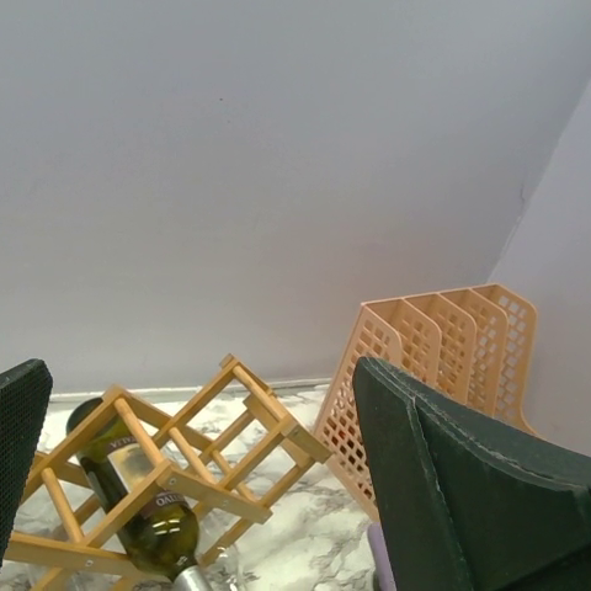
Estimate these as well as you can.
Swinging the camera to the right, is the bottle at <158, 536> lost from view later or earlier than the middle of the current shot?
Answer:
Earlier
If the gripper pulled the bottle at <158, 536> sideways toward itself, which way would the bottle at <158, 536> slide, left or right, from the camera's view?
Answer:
Right
